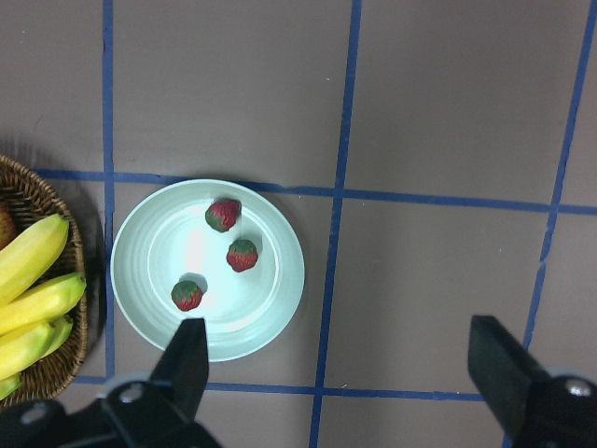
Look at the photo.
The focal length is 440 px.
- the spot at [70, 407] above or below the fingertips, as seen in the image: Below.
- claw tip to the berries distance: 29.0 centimeters.
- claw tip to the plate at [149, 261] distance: 34.9 centimeters.
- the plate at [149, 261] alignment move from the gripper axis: Left by 18.3 centimeters, then down by 6.4 centimeters.
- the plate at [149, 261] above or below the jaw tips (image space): Above.
